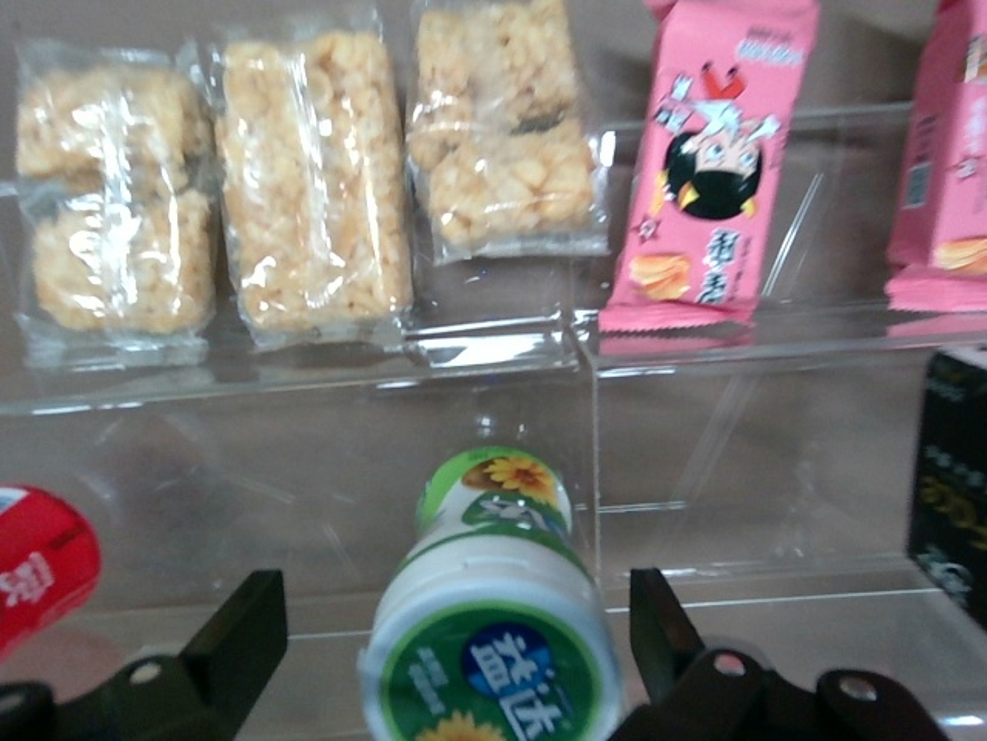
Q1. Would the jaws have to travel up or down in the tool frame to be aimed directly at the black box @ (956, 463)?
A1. To aim directly at the black box @ (956, 463), the end effector must shift, in its own frame, up.

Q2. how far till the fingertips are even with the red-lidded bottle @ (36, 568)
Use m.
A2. Approx. 0.022 metres.

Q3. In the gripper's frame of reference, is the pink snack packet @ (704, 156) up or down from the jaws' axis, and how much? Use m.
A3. The TCP, moving up or down in the tool frame to center on the pink snack packet @ (704, 156), needs to go 0.119 metres up.

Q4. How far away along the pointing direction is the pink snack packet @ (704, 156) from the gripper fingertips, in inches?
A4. The pink snack packet @ (704, 156) is 2.3 inches ahead.

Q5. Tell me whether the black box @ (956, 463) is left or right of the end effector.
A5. Confirmed: right.

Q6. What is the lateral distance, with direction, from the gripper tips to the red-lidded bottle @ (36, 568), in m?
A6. 0.131 metres left, more or less.

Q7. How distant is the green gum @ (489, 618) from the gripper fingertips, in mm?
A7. Approximately 39 millimetres.

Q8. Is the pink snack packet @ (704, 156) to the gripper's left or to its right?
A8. Right, as far as I can tell.

